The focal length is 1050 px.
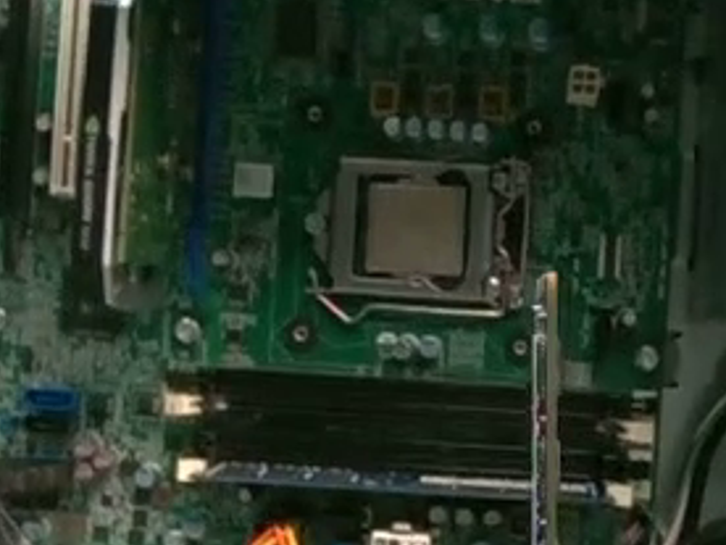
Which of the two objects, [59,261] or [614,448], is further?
[59,261]

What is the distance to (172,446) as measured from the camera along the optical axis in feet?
1.135

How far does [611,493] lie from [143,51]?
0.196m

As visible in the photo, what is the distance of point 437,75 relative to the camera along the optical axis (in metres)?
0.362

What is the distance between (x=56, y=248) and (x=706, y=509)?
24.4 cm

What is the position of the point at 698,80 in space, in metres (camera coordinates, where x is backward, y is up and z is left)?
(-0.361, 0.068, -0.119)

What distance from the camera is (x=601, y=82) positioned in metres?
0.355

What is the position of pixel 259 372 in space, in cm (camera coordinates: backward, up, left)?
(-35.8, -3.4, 3.4)

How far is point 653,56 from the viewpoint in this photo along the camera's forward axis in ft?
1.164

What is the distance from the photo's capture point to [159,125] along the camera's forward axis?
31.7 cm

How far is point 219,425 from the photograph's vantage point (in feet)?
1.166

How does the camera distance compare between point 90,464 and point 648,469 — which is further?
point 90,464

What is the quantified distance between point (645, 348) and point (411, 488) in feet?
0.309

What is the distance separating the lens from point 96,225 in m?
0.298

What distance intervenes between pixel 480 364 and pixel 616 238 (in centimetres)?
6.4

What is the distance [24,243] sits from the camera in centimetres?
37.3
